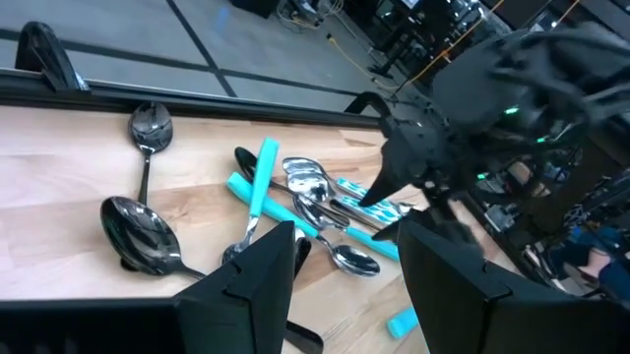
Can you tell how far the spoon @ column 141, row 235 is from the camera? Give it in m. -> The spoon @ column 141, row 235 sits about 0.217 meters away.
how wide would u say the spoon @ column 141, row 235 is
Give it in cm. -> 3.7 centimeters wide.
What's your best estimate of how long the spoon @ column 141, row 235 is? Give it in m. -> Roughly 0.068 meters at its longest.
